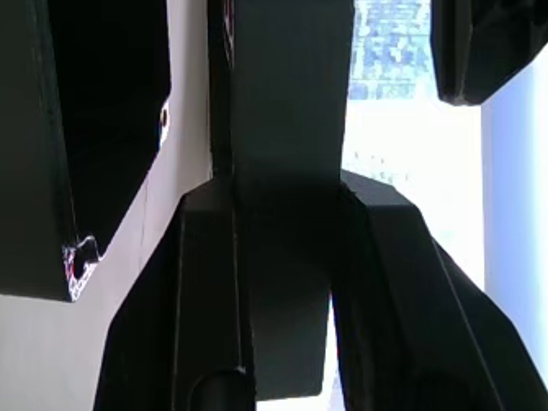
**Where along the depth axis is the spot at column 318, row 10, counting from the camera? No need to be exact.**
79 millimetres.

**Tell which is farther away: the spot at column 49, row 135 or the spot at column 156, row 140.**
The spot at column 156, row 140.

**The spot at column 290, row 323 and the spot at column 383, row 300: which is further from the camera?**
The spot at column 290, row 323.

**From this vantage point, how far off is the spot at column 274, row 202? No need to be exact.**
90 millimetres.

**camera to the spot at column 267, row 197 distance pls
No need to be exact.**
89 millimetres.

